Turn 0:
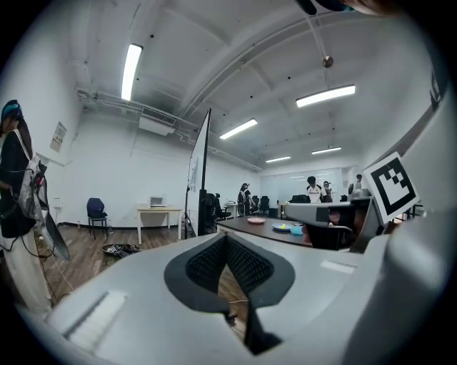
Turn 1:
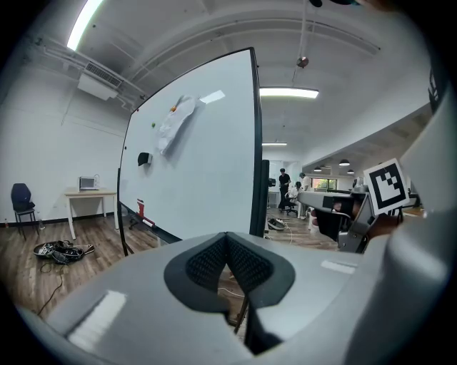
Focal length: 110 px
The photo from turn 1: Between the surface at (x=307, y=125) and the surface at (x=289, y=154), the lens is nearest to the surface at (x=307, y=125).
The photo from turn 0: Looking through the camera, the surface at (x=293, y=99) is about 7.4 feet away.
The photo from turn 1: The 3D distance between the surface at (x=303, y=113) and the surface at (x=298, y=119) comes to 1.6 feet.
